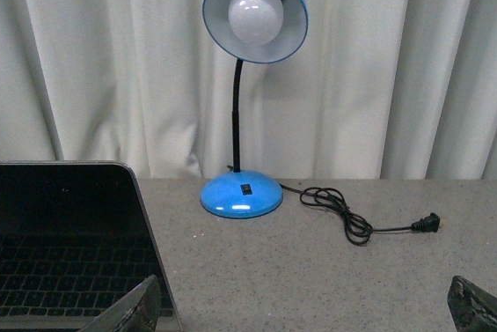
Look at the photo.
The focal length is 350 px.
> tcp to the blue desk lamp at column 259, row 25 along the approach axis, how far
~32.7 cm
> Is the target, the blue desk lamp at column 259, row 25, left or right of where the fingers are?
left
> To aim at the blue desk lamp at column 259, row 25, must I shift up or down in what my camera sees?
up
